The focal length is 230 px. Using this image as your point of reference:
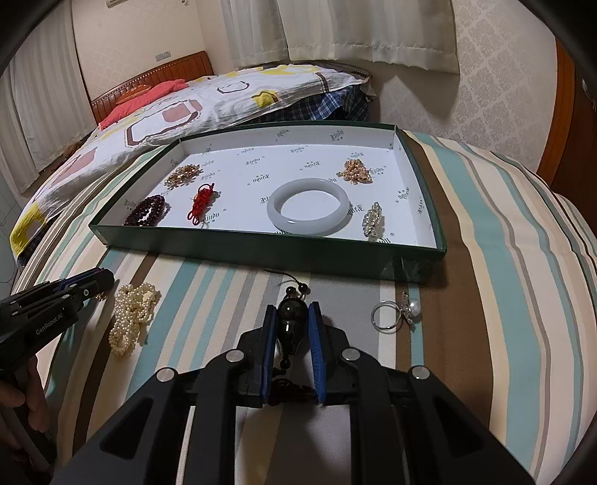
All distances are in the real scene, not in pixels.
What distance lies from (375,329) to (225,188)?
20.3 cm

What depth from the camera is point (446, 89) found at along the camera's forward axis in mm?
467

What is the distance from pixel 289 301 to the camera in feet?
0.395

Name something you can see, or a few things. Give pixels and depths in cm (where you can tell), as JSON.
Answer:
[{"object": "black bead pendant", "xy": [292, 322], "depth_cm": 11.2}, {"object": "pearl ring", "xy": [395, 315]}, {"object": "white bangle", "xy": [309, 210]}]

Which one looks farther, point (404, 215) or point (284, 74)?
point (284, 74)

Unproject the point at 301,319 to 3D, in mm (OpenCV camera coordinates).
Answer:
(6, 33, 114)

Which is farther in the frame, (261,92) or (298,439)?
(261,92)

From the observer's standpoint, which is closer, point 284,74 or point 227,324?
point 227,324

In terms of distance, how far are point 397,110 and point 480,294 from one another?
888 mm

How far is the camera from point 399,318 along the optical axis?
0.123 meters

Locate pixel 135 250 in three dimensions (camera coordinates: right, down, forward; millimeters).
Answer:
(-159, -5, 194)

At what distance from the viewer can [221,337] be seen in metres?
0.130

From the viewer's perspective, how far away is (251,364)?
0.242ft

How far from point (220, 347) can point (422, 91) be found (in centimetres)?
92.2

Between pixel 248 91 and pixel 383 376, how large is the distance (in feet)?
2.717

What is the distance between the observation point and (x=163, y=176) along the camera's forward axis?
293mm

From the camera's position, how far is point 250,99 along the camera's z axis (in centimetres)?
59.5

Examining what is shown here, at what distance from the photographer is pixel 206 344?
127 mm
